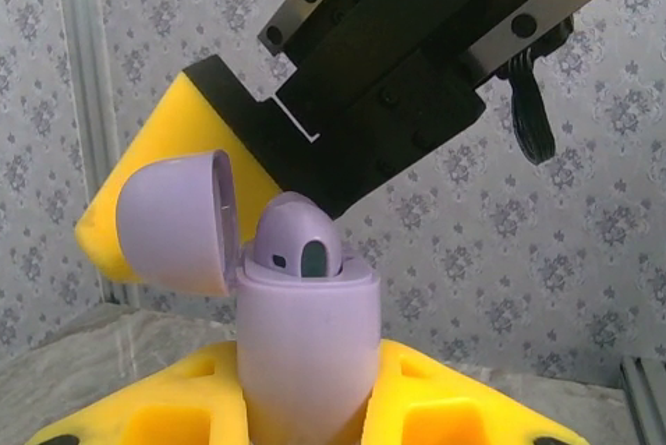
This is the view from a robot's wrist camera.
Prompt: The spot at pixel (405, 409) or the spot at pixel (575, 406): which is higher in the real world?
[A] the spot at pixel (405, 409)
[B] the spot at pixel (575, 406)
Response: A

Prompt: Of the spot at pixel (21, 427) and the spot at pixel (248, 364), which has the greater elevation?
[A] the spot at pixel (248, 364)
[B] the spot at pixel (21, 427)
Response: A

